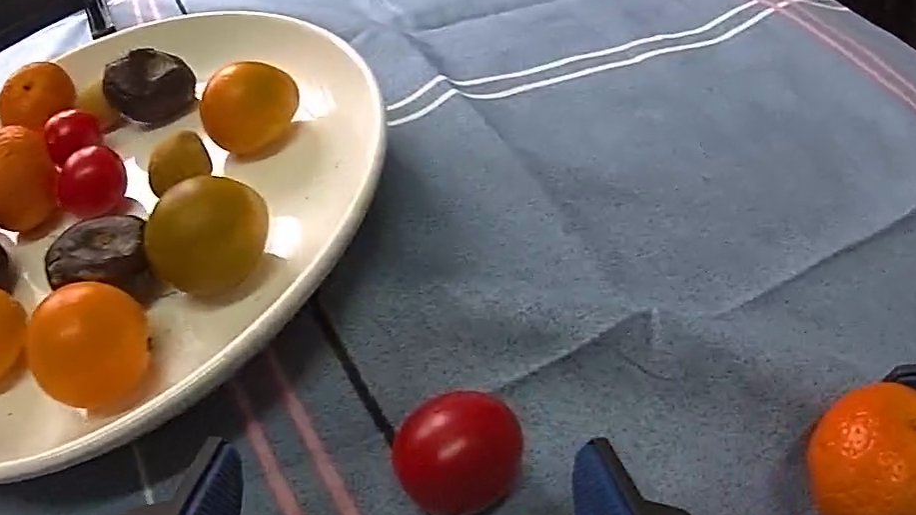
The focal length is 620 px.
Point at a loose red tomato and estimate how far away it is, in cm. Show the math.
Location: (458, 454)
Endpoints: (400, 483), (519, 423)
Size in the image = √((519 − 400)² + (483 − 423)²) = 133 px
True size ≈ 3.2 cm
Distance from the camera = focal length × true size / size in the image = 620 × 3.2 / 133 = 14.9 cm
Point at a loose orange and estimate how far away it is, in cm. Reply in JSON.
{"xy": [885, 462], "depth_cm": 10.0}
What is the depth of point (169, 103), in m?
0.264
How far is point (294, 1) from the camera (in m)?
0.359
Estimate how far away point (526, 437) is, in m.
0.162
